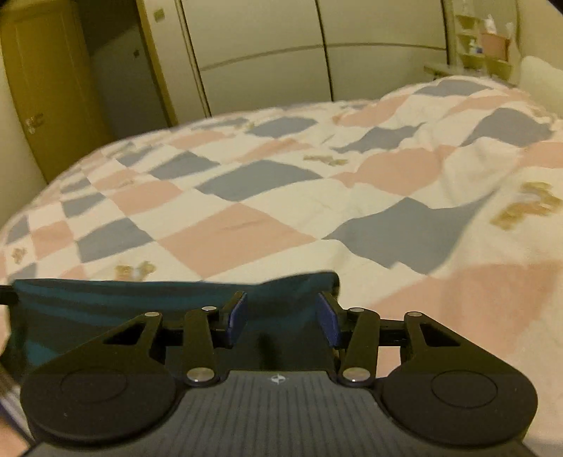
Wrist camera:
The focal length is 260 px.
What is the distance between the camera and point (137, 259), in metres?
Somewhere near 0.338 m.

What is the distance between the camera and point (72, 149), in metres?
Somewhere near 1.599 m.

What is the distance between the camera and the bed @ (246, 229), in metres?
Somewhere near 0.337 m.

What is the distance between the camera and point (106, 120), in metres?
Somewhere near 1.928 m.

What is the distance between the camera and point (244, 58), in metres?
Somewhere near 1.455 m.

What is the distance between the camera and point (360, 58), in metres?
Somewhere near 1.353 m.

